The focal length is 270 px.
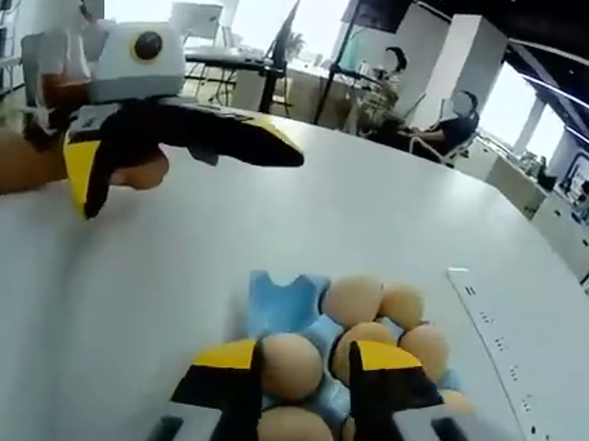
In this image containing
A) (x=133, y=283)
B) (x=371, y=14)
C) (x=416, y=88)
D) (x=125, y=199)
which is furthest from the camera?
(x=416, y=88)

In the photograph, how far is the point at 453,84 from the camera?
3.065 m

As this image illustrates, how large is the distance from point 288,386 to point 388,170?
0.495 meters

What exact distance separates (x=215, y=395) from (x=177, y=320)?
0.116 meters

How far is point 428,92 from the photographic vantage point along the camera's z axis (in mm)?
3571

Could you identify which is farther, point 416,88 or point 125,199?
point 416,88

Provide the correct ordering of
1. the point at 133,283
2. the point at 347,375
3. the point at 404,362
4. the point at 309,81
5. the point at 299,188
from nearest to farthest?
the point at 404,362 < the point at 347,375 < the point at 133,283 < the point at 299,188 < the point at 309,81

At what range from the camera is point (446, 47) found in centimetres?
312.3

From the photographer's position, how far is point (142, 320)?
0.162 metres

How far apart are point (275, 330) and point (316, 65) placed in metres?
3.337

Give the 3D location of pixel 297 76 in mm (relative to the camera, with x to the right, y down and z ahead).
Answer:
(10, -1088, 1857)

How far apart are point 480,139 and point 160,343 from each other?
3.512 m

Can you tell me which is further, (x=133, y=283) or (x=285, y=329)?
(x=133, y=283)

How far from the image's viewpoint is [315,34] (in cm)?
337.2

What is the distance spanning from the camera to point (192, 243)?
0.236 m

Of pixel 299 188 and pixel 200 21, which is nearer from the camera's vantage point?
pixel 299 188

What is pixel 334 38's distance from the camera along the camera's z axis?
3449 mm

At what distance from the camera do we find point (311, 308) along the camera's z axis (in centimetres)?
18.2

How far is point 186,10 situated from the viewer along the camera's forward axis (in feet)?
9.581

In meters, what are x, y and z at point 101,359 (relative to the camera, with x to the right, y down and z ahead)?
(-0.127, 0.090, 0.127)

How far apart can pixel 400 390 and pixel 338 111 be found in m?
2.300

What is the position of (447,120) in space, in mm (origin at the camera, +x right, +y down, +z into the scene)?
(1195, -785, 1784)

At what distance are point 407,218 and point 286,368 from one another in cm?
33.0
